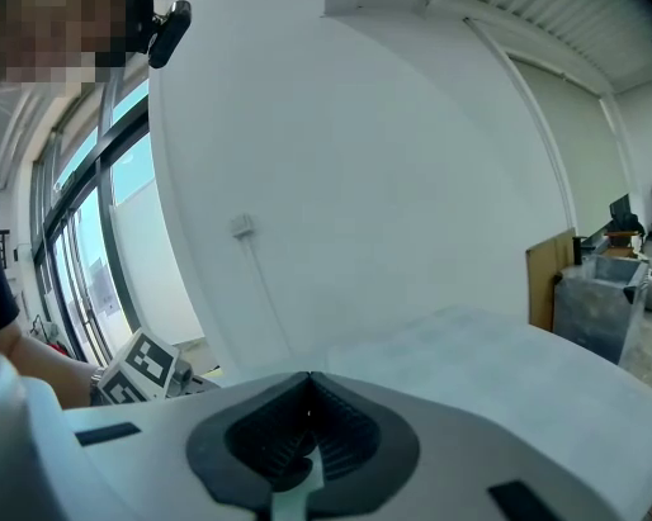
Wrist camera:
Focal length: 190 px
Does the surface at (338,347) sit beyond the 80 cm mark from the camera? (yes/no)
no
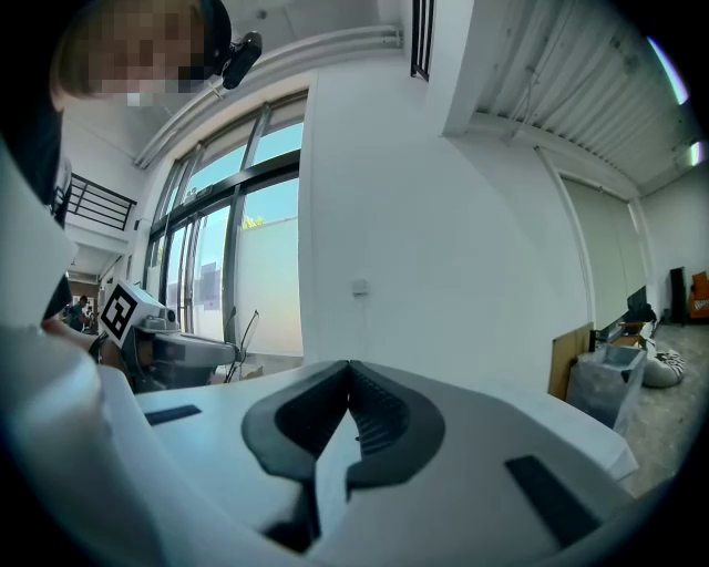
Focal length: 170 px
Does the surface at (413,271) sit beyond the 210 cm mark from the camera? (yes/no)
no
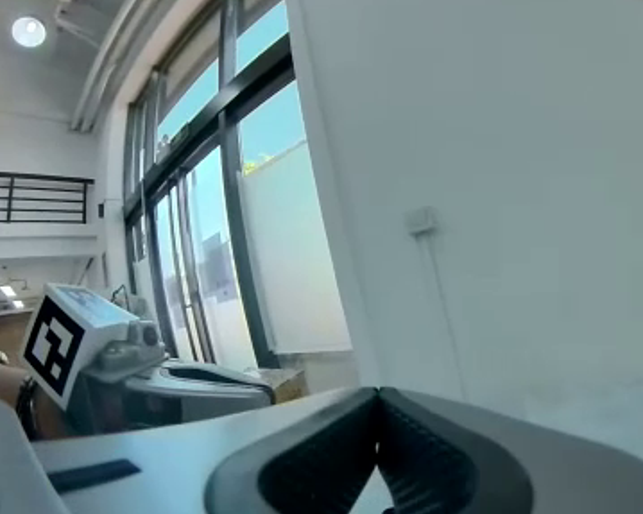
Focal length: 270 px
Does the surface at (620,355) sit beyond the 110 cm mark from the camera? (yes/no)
no
